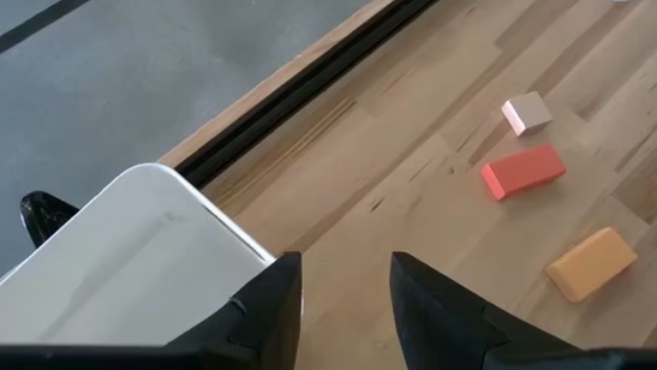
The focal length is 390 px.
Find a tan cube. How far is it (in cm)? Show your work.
Location: (525, 111)
Endpoints: (516, 96), (537, 130)
Size in pixels = sqrt((537 - 516)^2 + (130 - 96)^2) = 40 px
Real size ≈ 3.5 cm
Distance = focal length * real size / size in pixels = 390 * 3.5 / 40 = 34.1 cm
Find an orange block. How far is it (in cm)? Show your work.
Location: (603, 255)
Endpoints: (558, 287), (623, 240)
Size in pixels = sqrt((623 - 558)^2 + (287 - 240)^2) = 80 px
Real size ≈ 6.4 cm
Distance = focal length * real size / size in pixels = 390 * 6.4 / 80 = 31.2 cm
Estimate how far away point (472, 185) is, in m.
0.327
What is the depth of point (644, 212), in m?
0.322
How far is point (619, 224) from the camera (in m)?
0.319
